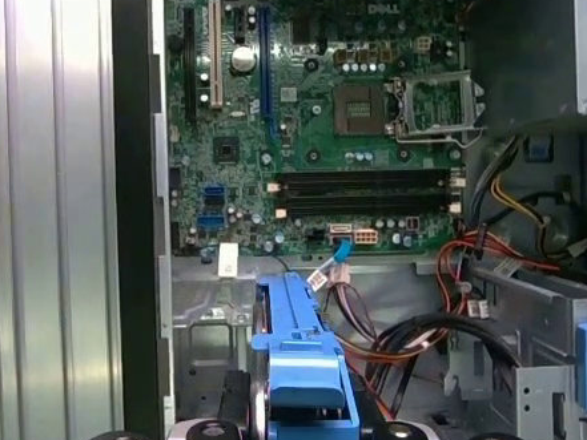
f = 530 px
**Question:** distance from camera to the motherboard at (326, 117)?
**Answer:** around 0.436 m

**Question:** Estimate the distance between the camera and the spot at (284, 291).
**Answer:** around 0.213 m

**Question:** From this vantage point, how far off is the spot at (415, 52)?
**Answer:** around 0.435 m

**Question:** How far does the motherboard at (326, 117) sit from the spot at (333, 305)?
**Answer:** around 0.157 m

